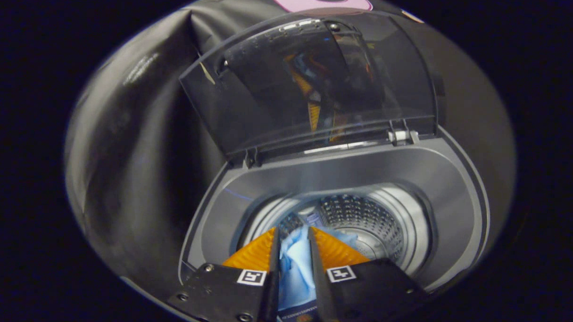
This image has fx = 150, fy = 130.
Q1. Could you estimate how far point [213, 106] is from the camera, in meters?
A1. I'd say 0.313 m.

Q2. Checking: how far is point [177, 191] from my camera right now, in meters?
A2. Around 0.285 m.

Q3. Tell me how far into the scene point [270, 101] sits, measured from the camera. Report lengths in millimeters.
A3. Roughly 298 mm.

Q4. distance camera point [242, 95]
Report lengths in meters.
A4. Maybe 0.300 m.

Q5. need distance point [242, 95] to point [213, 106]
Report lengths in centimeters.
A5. Close to 7.6 cm.

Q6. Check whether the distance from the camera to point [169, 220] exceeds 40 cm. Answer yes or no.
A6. No.

